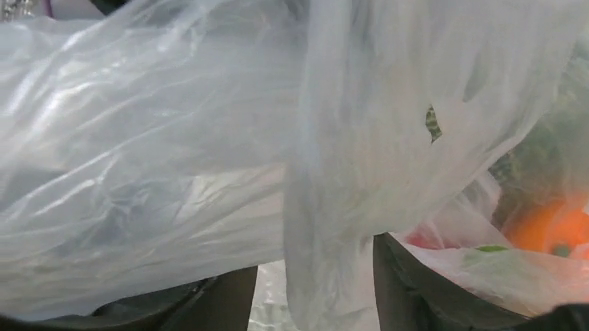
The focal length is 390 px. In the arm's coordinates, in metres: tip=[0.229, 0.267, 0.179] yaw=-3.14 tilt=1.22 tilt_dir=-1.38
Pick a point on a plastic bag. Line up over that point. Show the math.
Plastic bag: at (550, 219)
Where the gripper would land: (429, 274)
Error right in the image ≈ 0.082 m
Error up in the image ≈ 0.019 m
Image right, in the arm's axes = (cos(yaw), sin(yaw)) = (cos(-3.14), sin(-3.14)) = (-1.000, -0.002)
Image up, in the arm's axes = (-sin(yaw), cos(yaw)) = (0.002, -1.000)
Move = error right * image right + error up * image up = 0.082 * (-1.000, -0.002) + 0.019 * (0.002, -1.000) = (-0.082, -0.019) m
New position = tip + move = (0.229, 0.267) + (-0.082, -0.019) = (0.147, 0.248) m
Distance to move = sqrt((-0.082)^2 + (-0.019)^2) = 0.084 m
Lined up to begin with (within 0.02 m)? 0.084 >= 0.02, so no
